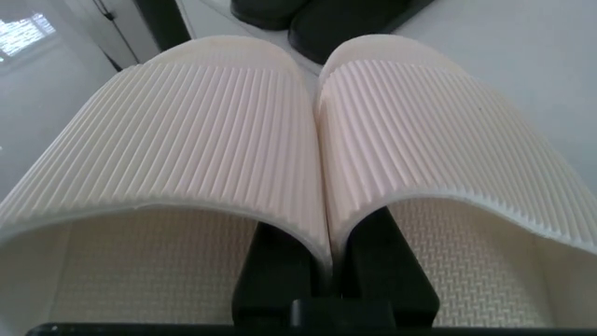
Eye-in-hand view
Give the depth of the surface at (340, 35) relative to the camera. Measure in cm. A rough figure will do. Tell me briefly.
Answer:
Close to 35 cm.
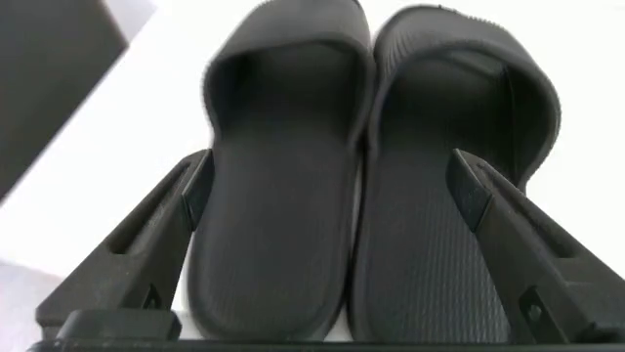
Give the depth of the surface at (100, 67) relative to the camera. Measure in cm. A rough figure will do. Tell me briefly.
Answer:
Close to 49 cm.
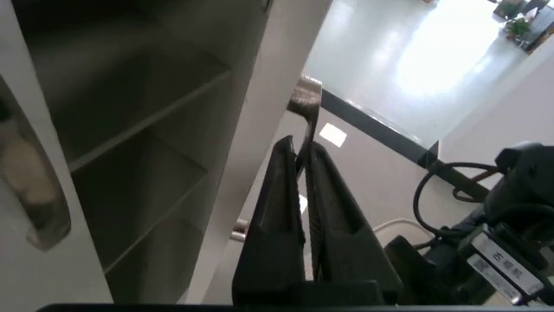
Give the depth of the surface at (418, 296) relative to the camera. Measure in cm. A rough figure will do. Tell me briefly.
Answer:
Close to 24 cm.
